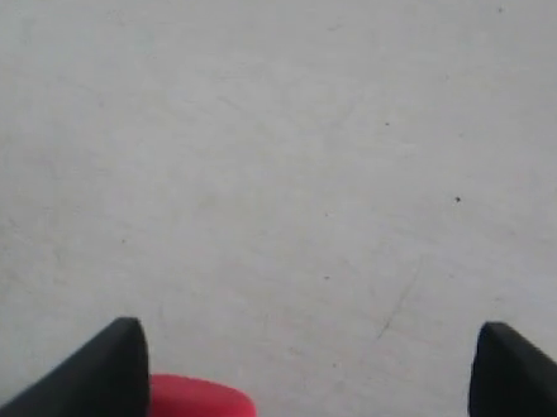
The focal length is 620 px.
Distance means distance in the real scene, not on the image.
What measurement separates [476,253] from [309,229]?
52mm

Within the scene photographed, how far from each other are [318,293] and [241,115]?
7.0cm

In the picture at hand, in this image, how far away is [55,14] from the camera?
255 millimetres

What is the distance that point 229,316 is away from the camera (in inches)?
7.80

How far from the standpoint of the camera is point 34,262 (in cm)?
22.2

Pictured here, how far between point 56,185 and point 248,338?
92 mm

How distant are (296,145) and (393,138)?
0.032m

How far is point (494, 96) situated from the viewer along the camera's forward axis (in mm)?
198

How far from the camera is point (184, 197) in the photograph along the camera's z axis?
0.215m

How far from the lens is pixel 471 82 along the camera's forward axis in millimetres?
201

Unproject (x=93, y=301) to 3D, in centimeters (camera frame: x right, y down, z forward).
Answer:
(-6.1, 3.1, 21.2)

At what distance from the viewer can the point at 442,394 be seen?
17.5 cm

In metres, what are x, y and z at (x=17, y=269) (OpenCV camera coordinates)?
(-0.090, 0.021, 0.223)

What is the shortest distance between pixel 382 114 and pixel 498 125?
0.037 metres

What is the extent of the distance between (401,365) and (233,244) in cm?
6.6

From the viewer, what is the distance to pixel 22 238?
8.92 inches

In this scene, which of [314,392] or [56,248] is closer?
[314,392]

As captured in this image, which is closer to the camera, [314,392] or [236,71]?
[314,392]

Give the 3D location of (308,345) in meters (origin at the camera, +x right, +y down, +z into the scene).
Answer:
(0.009, 0.042, 0.189)

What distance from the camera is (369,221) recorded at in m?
0.196
